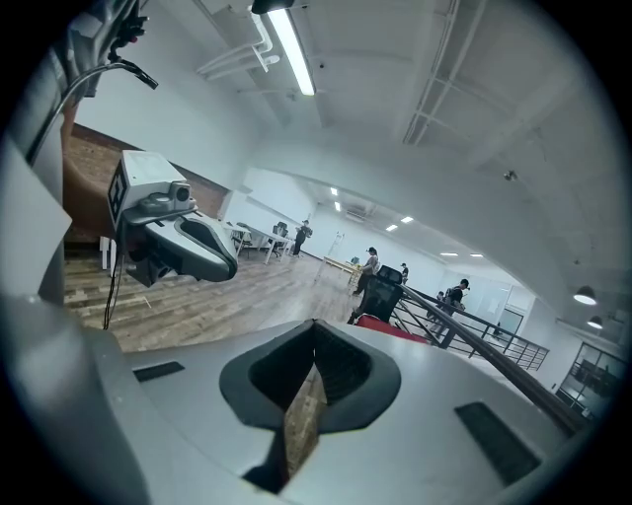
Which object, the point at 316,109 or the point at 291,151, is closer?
the point at 316,109

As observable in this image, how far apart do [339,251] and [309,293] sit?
308.9cm

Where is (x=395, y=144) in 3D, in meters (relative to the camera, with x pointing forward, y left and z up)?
(2.333, -1.574, 1.954)

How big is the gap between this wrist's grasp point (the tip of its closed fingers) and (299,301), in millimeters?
2927

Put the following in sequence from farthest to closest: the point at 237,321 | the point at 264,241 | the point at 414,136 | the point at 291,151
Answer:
the point at 264,241, the point at 291,151, the point at 414,136, the point at 237,321

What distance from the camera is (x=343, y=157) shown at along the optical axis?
8.567 ft

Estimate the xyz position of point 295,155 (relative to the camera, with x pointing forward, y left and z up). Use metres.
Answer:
(2.829, 0.374, 1.894)

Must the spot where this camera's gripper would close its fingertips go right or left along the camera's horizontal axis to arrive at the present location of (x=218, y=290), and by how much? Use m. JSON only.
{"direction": "left", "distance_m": 1.406}

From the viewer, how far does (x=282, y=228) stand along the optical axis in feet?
17.294

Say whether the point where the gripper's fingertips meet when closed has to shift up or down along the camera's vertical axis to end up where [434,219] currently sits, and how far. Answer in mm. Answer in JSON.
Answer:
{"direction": "up", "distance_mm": 541}

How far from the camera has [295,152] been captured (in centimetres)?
282.6

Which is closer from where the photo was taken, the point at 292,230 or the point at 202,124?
the point at 202,124

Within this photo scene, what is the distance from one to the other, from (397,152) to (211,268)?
10.890ft

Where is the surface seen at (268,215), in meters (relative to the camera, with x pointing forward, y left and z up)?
(4.701, 1.487, 0.992)

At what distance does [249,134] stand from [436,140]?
12.402 feet

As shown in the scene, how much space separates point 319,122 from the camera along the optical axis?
2525mm

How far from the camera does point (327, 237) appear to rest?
628.0cm

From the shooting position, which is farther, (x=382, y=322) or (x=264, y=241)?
(x=264, y=241)

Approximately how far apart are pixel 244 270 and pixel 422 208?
3765mm

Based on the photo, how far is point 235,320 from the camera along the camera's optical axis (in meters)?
1.579

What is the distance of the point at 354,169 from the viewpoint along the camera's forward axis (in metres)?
2.579

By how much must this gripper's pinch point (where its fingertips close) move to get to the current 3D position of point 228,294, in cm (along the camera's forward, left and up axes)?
(189.4, 126.6, -67.7)

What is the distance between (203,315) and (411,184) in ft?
12.180

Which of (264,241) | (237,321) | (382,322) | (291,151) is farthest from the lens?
(264,241)

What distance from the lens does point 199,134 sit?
178.4 cm

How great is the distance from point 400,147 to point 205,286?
161.79 inches

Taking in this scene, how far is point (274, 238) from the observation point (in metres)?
4.238
